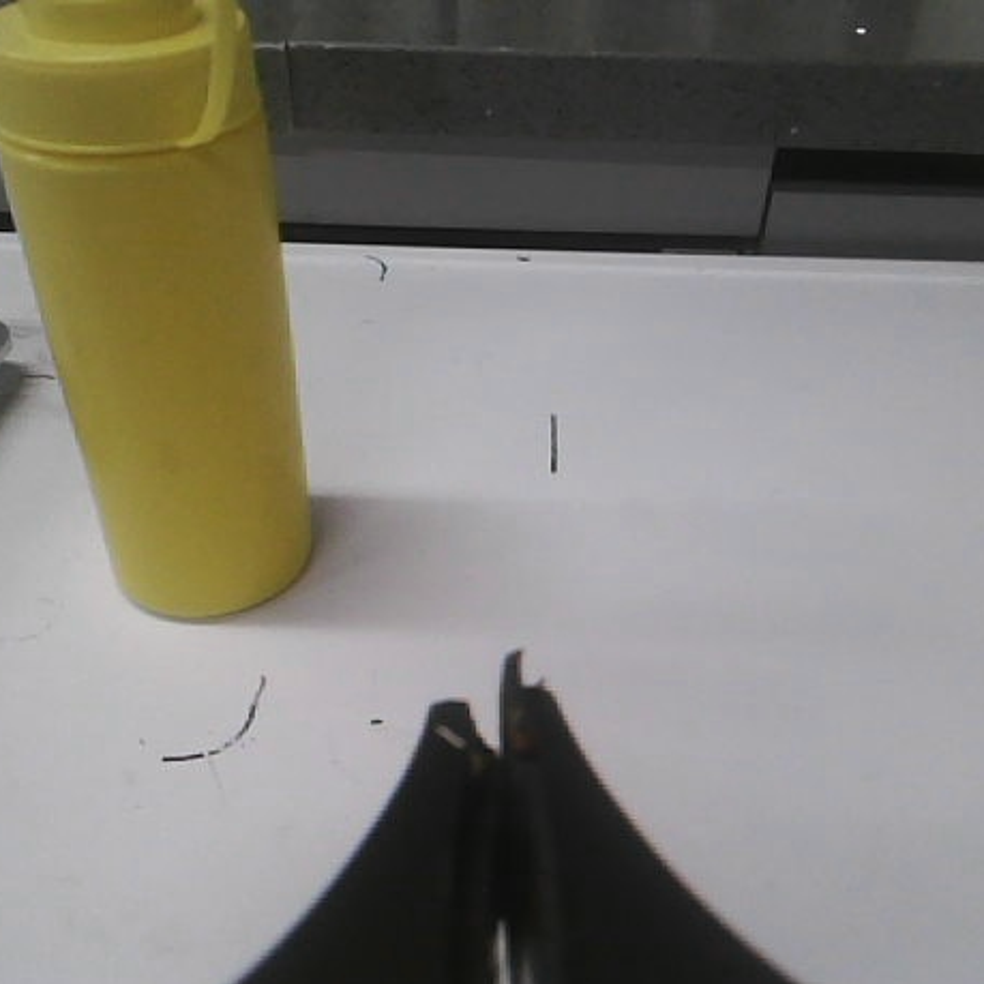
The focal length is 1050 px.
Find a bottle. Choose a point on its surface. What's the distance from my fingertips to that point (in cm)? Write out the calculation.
Where the fingertips would meet: at (502, 779), depth ≈ 11.7 cm
Bottle: at (168, 324), depth ≈ 25.8 cm
Forward = object depth − fingertip depth = 25.8 − 11.7 = 14.1 cm
Right of the fingertips ≈ -7.8 cm
Down from the fingertips ≈ -7.2 cm
Straight-line distance = √(forward² + right² + down²) = √(14.1² + (-7.8)² + (-7.2)²) = 17.6 cm
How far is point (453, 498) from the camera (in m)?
0.37
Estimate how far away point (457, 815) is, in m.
0.09
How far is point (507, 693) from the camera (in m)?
0.30
